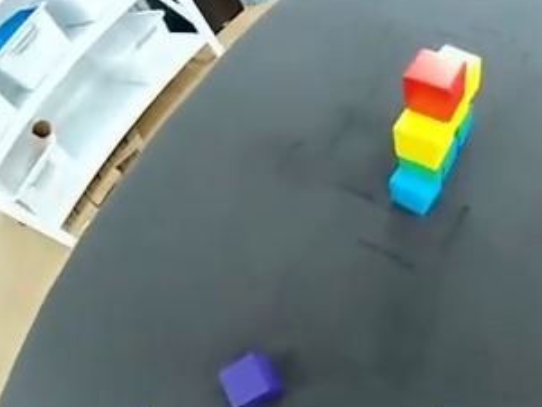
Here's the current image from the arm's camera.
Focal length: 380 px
> In terms of distance from the camera, does the purple cube at (249, 379) exceed the point at (314, 204)? Write 1 for yes and 0 for no.
0
> I wonder if the point at (125, 38) is further away from the camera than the point at (485, 391). Write 1 for yes and 0 for no.
1
> When you look at this photo, can you tell me which of the two, the point at (460, 292) or the point at (379, 56), is positioned farther away from the camera that took it?
point at (379, 56)
> Who's closer to the camera, the point at (335, 272) or the point at (420, 128)?
point at (420, 128)
> Please determine how far apart the point at (485, 391) and the purple cube at (249, 379) are. (in cm) Leave out the unit.
16.5
> dist the point at (314, 204) to the point at (335, 272)? (in cm) Leave out the unit.
6.5
